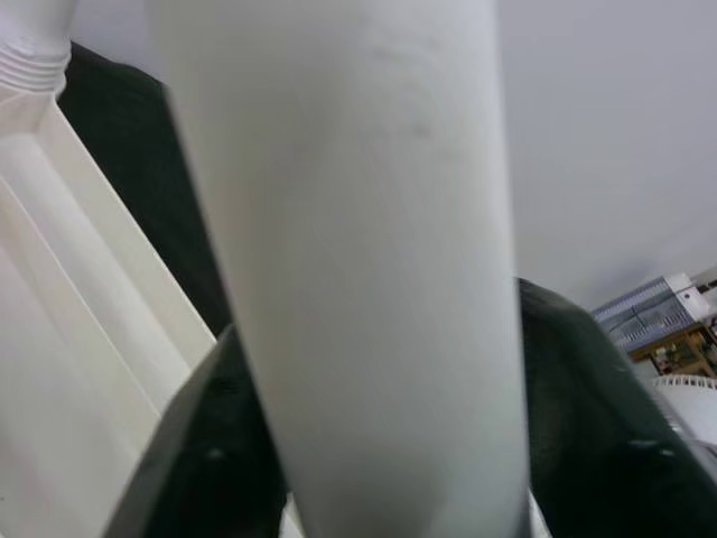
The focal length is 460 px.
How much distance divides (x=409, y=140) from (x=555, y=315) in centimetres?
3.5

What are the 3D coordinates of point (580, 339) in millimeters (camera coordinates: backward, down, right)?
(-64, 10, 31)

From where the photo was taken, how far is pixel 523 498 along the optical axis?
0.06m

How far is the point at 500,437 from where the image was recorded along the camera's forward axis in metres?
0.06

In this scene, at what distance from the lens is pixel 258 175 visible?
6.0cm

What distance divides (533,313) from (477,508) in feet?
0.09

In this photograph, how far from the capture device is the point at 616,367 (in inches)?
2.38

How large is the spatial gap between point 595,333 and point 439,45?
45 millimetres

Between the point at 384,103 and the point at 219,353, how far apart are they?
4.2 centimetres

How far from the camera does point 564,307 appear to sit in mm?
69

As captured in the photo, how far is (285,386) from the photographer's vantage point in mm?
58

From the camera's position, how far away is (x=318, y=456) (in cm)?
5.9

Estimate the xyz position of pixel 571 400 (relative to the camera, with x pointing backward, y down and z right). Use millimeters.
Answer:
(-61, 18, 29)

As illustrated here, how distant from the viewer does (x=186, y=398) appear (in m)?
0.06

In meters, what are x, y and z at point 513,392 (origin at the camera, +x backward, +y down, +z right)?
(-0.061, 0.017, 0.021)

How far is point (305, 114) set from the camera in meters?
0.06

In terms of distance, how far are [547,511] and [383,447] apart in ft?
0.09

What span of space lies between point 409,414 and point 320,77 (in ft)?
0.14
